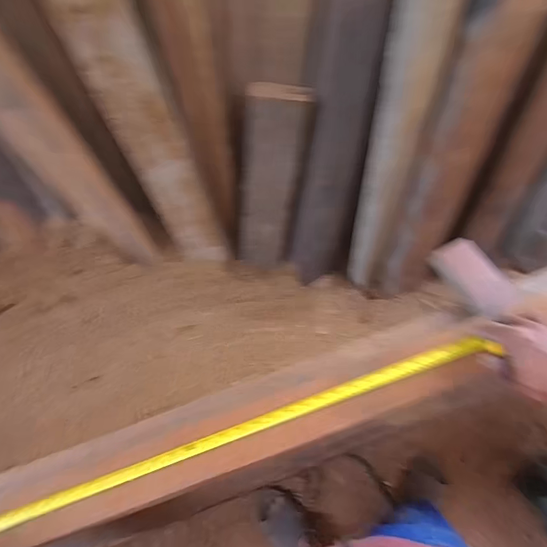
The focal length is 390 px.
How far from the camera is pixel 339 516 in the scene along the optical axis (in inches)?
43.75

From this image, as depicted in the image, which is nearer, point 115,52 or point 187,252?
point 115,52

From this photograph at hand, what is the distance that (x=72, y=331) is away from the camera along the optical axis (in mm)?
1137

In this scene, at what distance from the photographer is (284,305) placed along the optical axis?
1.198 metres

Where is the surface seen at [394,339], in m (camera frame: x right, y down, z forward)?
(0.231, 0.126, 0.742)

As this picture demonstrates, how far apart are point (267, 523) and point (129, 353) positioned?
639mm

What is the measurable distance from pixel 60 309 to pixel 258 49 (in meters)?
0.885

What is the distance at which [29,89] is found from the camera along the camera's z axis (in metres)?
0.769

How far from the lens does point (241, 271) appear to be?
3.920 feet

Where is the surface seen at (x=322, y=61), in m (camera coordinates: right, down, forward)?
(0.103, -0.443, 0.813)

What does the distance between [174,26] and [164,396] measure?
2.758ft

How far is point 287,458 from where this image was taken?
2.301ft

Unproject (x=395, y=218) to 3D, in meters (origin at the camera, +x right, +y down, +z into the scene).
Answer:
(0.345, -0.156, 1.099)

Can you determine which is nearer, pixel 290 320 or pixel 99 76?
pixel 99 76

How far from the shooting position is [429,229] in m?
1.110

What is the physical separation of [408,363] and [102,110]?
2.491 feet

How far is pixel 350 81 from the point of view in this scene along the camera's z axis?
836 millimetres

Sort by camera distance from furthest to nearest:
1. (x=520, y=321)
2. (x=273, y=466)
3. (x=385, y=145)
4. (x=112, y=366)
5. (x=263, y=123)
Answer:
(x=112, y=366) → (x=385, y=145) → (x=263, y=123) → (x=273, y=466) → (x=520, y=321)

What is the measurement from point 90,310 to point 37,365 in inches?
8.61

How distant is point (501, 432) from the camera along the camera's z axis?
113.4cm

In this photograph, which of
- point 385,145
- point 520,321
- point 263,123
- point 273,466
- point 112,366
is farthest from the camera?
point 112,366

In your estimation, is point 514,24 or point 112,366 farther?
point 112,366

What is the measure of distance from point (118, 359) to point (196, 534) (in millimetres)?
567
